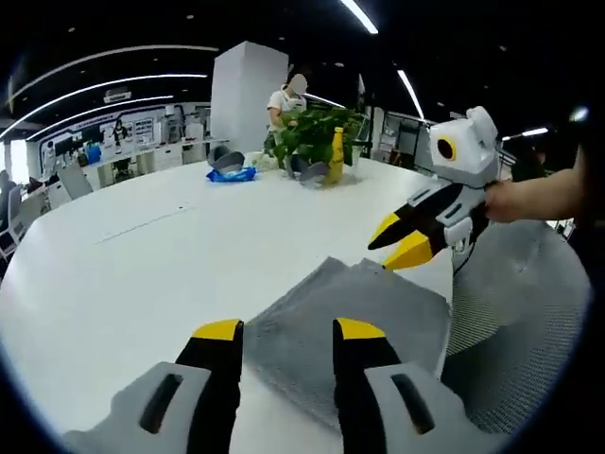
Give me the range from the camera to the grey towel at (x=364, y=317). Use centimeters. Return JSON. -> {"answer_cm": 21.2}
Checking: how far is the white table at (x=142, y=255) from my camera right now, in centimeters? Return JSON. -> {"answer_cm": 26.8}
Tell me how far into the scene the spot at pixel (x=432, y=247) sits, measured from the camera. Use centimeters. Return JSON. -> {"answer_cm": 15.3}
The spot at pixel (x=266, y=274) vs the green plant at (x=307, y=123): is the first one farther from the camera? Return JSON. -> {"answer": false}
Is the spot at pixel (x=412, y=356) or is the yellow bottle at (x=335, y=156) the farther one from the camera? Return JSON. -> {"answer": "yellow bottle at (x=335, y=156)"}
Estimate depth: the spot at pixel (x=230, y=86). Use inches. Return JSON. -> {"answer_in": 105.9}
